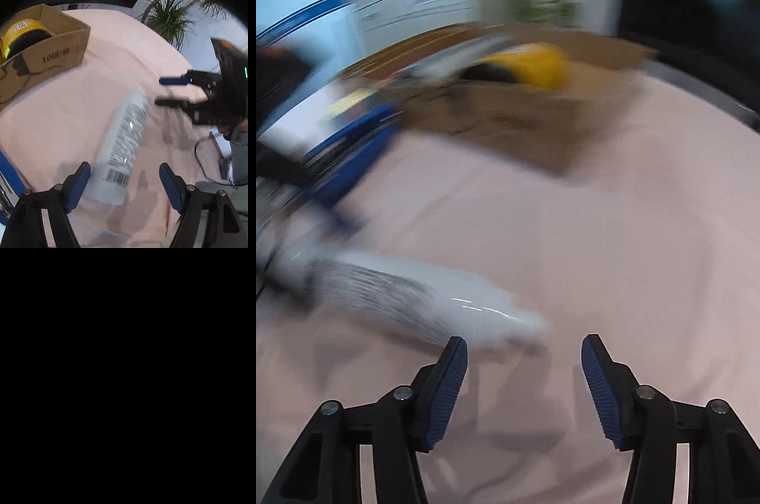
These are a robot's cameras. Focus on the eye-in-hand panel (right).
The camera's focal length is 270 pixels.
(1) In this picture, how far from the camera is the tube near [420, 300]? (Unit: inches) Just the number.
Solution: 6
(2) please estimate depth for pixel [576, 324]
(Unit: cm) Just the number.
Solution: 16
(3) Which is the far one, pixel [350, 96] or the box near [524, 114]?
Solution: pixel [350, 96]
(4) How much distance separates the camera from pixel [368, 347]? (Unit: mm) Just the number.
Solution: 169
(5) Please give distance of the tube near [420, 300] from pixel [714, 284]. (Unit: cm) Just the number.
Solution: 22
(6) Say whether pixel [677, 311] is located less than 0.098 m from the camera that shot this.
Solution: no
